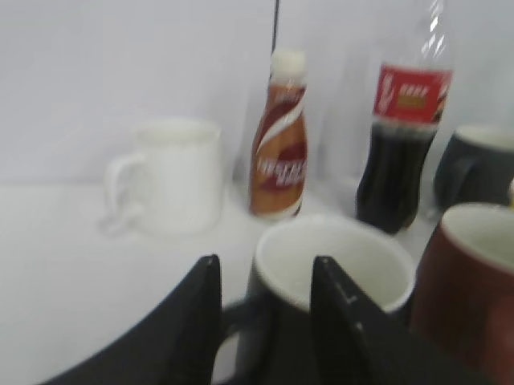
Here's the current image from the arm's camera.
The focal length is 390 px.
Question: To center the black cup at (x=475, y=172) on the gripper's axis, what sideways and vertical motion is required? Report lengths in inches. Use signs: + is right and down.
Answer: 8.4, 2.3

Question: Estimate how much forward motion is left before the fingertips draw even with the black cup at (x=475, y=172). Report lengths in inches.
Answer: 10.8

